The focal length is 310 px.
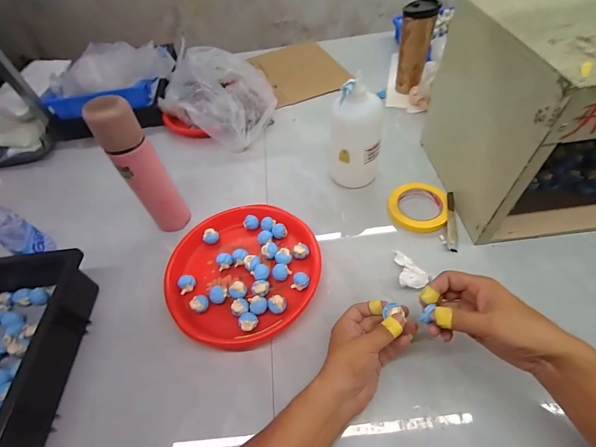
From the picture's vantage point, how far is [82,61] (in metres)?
0.811

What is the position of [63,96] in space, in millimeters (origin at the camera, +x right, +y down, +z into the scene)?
(-584, -316, 759)

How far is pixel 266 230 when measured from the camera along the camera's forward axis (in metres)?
0.553

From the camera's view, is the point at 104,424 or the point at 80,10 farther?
the point at 80,10

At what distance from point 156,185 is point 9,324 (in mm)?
311

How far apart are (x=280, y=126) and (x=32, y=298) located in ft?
1.989

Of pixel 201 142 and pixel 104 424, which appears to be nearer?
pixel 104 424

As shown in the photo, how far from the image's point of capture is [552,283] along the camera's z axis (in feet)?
1.581

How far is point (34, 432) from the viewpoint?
37.6 centimetres

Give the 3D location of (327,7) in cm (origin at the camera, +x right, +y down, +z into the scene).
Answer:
(17.3, -128.5, 181.5)

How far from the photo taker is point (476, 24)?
0.432 meters

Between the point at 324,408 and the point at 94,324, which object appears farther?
the point at 94,324

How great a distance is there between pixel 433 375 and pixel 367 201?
12.08 inches

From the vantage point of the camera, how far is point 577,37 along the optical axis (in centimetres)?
35.0

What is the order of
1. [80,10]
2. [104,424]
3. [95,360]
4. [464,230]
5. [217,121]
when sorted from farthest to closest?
[80,10] → [217,121] → [464,230] → [95,360] → [104,424]

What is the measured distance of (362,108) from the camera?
1.706ft

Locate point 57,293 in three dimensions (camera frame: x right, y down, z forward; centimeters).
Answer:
(-34.1, 9.9, 43.2)

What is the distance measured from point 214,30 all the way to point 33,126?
1473 millimetres

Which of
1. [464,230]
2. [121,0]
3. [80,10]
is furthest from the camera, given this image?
[80,10]

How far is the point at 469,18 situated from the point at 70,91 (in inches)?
34.98

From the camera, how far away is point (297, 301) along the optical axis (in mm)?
483

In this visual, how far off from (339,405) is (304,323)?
139 millimetres

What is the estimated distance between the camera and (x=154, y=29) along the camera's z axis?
5.738 feet
